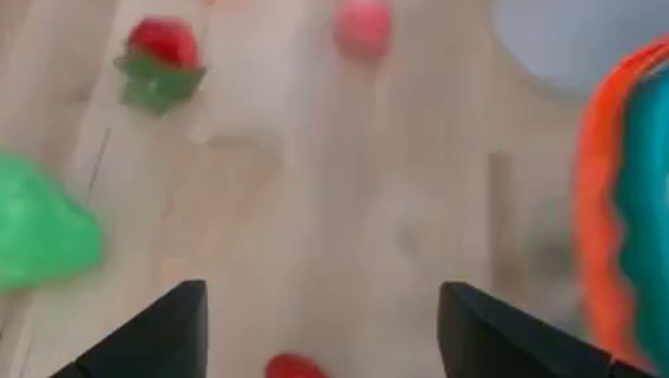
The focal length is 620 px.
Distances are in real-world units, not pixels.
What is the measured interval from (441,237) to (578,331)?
6.2 centimetres

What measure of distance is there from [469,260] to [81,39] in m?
0.203

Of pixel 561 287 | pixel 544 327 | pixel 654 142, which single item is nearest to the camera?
pixel 544 327

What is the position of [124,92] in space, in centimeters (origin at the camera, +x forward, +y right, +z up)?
(27.5, -9.5, 4.4)

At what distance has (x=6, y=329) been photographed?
22.3 cm

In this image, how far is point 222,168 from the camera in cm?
26.2

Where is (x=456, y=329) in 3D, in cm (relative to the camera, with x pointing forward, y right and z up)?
(9.8, 1.9, -2.2)

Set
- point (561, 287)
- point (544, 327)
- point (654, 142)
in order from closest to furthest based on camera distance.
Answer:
point (544, 327) → point (654, 142) → point (561, 287)

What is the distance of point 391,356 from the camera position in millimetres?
233

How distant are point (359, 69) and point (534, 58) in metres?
0.080

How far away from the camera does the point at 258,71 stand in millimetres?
286

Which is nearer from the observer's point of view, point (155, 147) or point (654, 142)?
point (654, 142)

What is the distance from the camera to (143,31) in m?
0.261

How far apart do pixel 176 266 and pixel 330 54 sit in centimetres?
12.3

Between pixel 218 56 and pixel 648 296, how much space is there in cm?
20.4

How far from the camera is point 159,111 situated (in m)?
0.272

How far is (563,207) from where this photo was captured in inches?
10.56

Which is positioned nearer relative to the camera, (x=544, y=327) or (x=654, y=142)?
(x=544, y=327)

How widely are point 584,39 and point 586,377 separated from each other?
230 mm

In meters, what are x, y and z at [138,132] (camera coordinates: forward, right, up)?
(0.266, -0.086, 0.025)

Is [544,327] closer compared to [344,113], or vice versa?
[544,327]

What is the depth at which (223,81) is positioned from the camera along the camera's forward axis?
28.2 centimetres

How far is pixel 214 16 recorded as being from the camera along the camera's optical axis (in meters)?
0.298
